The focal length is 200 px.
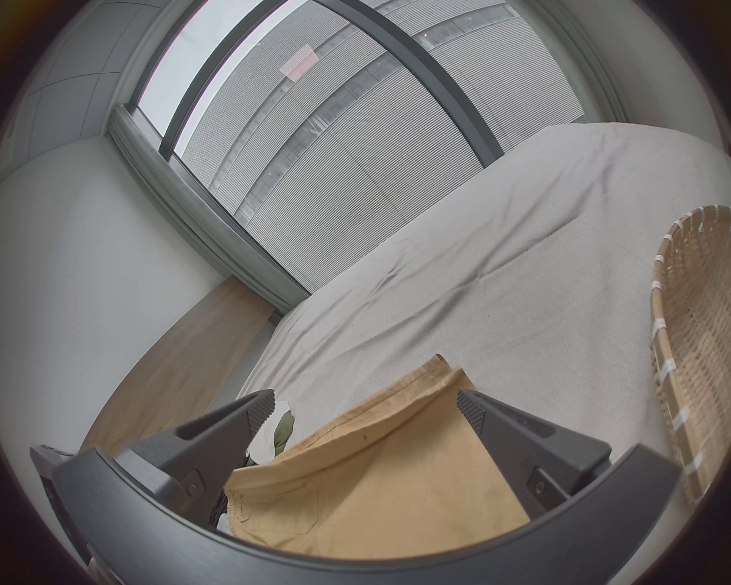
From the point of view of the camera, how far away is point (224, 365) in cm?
87.1

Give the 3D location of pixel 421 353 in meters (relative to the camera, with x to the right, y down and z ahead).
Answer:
(0.088, 0.094, 0.296)

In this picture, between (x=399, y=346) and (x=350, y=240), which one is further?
(x=350, y=240)

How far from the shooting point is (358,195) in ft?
3.332

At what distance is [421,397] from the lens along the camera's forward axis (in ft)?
0.688

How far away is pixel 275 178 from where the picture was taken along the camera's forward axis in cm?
100.2

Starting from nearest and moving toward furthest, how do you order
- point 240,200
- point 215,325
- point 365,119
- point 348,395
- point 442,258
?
point 348,395 → point 442,258 → point 365,119 → point 215,325 → point 240,200

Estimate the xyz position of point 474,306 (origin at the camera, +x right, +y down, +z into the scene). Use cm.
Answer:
(17.0, 2.0, 28.4)

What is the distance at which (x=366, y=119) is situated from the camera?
81.0 centimetres

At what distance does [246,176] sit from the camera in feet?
3.295

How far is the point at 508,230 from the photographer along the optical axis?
1.107 feet

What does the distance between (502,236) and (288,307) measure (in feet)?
4.187

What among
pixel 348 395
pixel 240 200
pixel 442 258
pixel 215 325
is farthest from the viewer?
pixel 240 200

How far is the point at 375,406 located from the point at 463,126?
118.2 cm

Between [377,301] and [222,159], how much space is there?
135.6 centimetres

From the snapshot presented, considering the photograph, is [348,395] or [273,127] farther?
[273,127]

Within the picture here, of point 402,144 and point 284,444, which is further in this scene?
point 402,144

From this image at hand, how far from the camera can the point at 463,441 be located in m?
0.160

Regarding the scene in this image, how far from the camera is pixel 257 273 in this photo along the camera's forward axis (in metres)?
1.165

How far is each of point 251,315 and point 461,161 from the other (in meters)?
1.525

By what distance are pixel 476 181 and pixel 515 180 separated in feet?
0.816

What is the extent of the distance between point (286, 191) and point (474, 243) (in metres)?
1.065

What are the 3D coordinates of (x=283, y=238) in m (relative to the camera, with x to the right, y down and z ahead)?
(-0.522, -0.347, 1.188)
